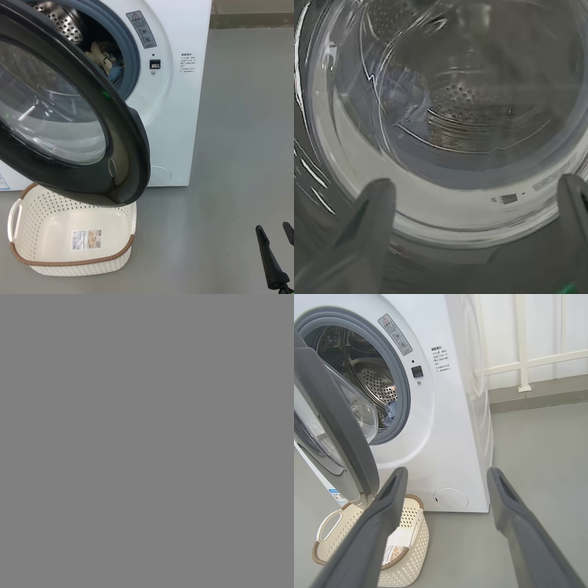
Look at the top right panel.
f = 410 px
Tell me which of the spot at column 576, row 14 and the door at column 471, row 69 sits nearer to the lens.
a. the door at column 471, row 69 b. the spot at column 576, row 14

b.

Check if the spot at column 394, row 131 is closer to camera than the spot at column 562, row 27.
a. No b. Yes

a.

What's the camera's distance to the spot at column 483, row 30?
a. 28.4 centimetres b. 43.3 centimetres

b.

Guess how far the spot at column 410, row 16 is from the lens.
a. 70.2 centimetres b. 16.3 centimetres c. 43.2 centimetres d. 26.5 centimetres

c.

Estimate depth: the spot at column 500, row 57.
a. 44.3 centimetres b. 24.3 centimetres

a.

